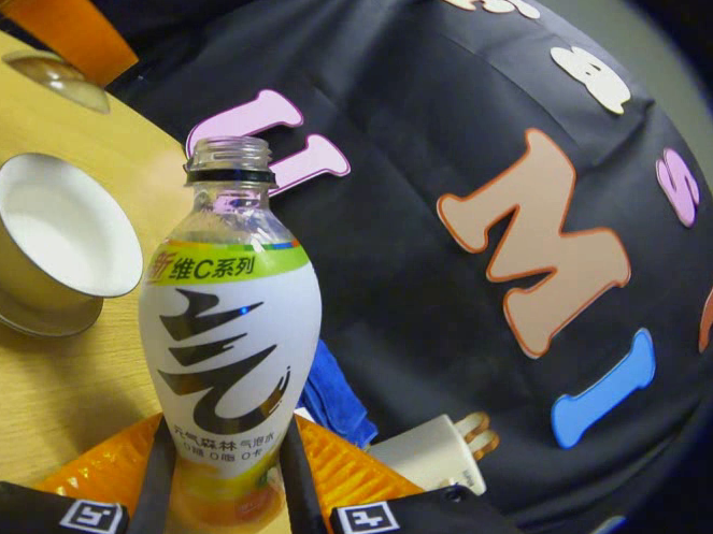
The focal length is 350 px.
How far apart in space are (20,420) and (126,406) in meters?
0.063

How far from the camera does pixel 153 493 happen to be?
0.213 feet

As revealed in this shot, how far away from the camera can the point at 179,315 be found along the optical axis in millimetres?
72

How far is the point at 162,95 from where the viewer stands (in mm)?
775

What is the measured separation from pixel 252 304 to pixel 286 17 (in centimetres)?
110.5

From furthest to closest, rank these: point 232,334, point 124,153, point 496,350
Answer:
point 496,350
point 124,153
point 232,334

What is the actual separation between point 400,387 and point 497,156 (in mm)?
548

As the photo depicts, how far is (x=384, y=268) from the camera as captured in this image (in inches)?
26.57

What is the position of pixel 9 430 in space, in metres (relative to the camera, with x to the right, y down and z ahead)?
(-0.127, 0.078, 0.067)

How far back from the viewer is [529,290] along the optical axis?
0.601 meters

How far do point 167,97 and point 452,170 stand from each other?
2.631ft

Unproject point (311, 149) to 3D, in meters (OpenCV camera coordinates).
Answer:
(-0.086, -0.296, 0.728)

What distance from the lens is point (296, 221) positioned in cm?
72.0

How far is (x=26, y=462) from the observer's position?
65mm

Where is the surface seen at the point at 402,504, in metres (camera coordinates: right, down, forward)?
(0.020, 0.069, 0.071)

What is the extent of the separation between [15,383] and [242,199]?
134 mm

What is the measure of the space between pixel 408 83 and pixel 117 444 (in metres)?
0.881

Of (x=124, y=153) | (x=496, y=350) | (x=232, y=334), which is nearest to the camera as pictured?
(x=232, y=334)

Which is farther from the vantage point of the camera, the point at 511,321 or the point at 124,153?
the point at 511,321

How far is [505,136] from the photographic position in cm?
64.8

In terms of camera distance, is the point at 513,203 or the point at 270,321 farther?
the point at 513,203

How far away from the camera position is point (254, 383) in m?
0.080

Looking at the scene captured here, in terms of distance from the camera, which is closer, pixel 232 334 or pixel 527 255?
pixel 232 334
